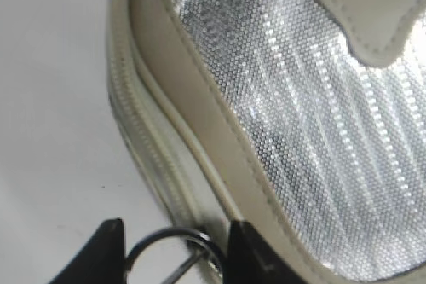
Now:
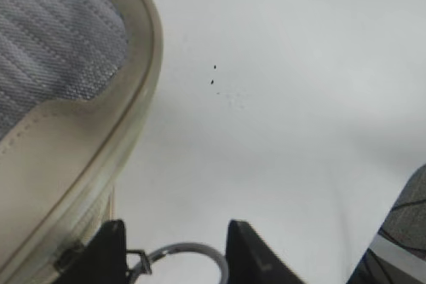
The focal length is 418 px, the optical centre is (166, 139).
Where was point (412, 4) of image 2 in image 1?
out of view
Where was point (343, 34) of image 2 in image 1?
out of view
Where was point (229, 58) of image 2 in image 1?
out of view
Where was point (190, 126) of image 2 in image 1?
out of view
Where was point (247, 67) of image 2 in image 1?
out of view
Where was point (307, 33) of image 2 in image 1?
out of view
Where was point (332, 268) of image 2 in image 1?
out of view
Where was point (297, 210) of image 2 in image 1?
out of view
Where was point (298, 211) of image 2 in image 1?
out of view
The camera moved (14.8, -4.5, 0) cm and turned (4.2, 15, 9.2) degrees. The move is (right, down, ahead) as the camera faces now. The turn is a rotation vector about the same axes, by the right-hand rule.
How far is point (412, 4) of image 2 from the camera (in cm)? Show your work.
Same point in image 1: out of view, so can't triangulate
Depth by eye ≈ 34.7 cm
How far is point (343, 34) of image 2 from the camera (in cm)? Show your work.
Same point in image 1: out of view, so can't triangulate
Depth by eye ≈ 33.5 cm
